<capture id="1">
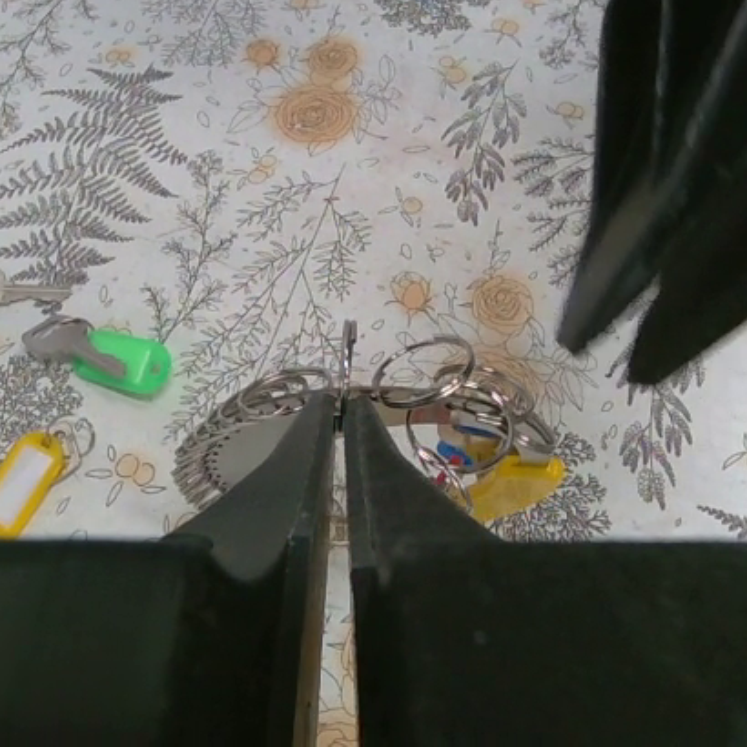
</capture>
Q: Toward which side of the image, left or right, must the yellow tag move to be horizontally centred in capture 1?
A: right
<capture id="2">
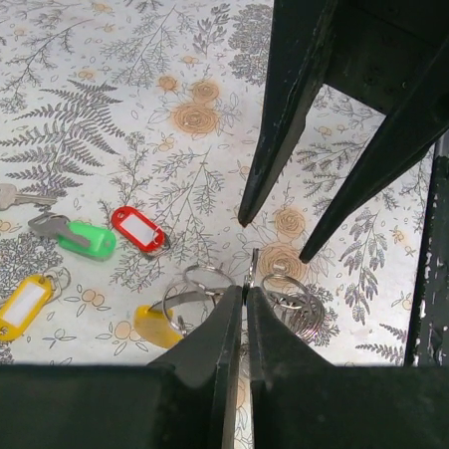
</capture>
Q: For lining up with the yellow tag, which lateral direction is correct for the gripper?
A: left
